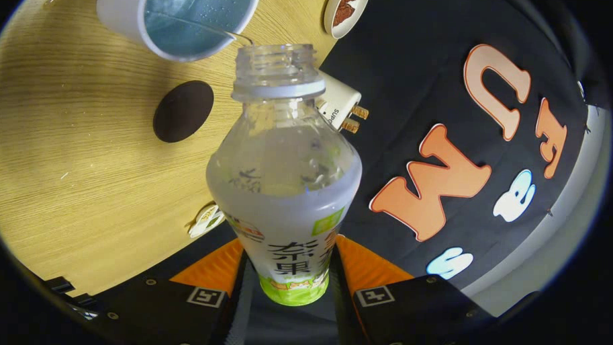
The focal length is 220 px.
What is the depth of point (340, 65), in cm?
62.9
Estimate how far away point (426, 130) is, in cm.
56.8
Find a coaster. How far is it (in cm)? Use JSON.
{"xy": [183, 111], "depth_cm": 29.3}
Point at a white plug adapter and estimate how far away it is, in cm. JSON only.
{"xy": [341, 105], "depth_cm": 36.7}
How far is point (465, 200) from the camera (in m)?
0.535
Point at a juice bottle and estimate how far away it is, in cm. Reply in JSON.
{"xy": [285, 189], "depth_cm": 6.8}
